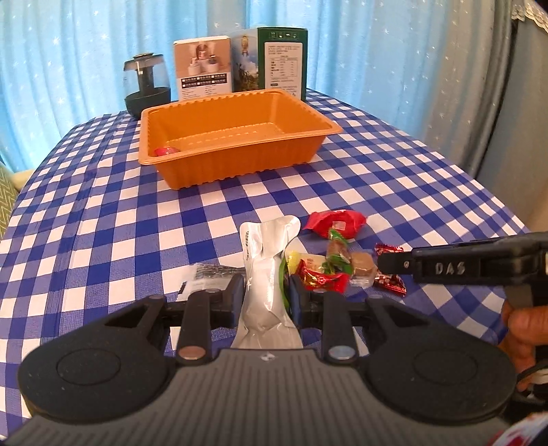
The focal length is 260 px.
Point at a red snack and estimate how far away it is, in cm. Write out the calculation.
Position in the image: (347, 222)
Edges: (306, 223), (363, 224)
Apparent size = √((363 - 306)² + (224 - 223)²) = 57 px
True size ≈ 5.8 cm
Depth = focal length × true size / apparent size = 260 × 5.8 / 57 = 26.5 cm
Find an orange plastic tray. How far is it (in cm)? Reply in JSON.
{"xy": [248, 132], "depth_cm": 45.6}
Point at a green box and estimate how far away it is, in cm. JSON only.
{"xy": [269, 58], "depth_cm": 48.1}
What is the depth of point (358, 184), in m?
0.342
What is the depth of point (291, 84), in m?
0.542
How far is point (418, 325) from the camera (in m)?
0.070
